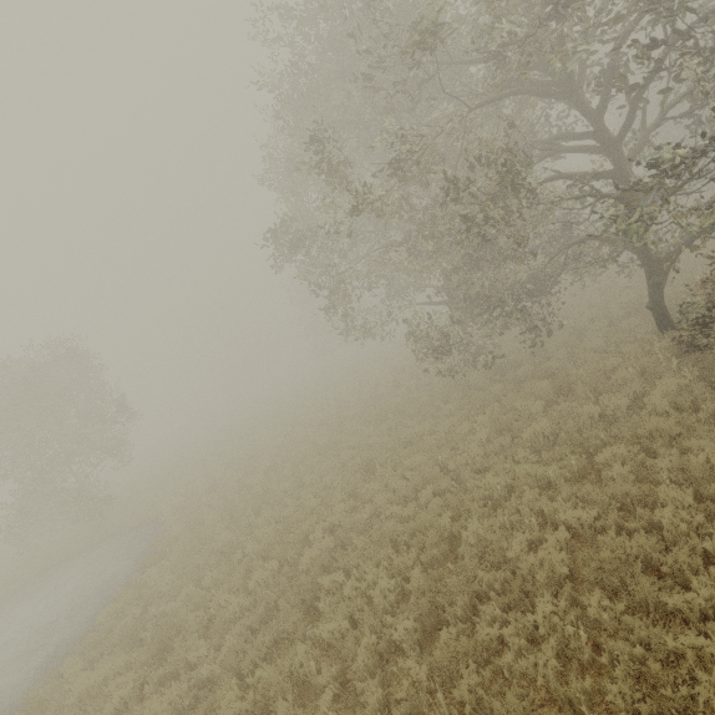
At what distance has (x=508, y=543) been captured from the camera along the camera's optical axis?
714 centimetres

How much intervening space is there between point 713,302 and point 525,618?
9.03 m

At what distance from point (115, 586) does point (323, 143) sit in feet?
55.4

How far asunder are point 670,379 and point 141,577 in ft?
52.2

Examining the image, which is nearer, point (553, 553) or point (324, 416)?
point (553, 553)

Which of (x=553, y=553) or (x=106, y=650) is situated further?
(x=106, y=650)

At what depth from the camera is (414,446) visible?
13316 mm

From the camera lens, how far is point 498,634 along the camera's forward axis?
18.6 feet

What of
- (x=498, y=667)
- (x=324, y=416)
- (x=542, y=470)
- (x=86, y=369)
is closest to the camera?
(x=498, y=667)

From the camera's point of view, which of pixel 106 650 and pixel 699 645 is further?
pixel 106 650

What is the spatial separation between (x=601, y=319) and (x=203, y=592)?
17443 mm

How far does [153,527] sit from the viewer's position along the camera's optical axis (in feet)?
62.7

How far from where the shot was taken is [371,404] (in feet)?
69.6

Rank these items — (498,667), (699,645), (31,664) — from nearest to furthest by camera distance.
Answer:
(699,645) → (498,667) → (31,664)

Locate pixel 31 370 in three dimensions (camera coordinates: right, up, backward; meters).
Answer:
(-18.20, -0.76, -21.59)

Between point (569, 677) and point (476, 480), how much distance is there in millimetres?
4898

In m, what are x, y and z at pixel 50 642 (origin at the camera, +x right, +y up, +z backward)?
(-9.88, -9.15, -12.47)

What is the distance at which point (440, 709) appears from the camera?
199 inches

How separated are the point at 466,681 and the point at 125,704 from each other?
24.6 ft

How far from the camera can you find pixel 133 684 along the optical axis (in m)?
8.19

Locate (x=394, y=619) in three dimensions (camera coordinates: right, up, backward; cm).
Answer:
(60, -441, -673)

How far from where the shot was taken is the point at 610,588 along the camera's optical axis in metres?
5.74

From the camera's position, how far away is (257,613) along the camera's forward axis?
8485 millimetres
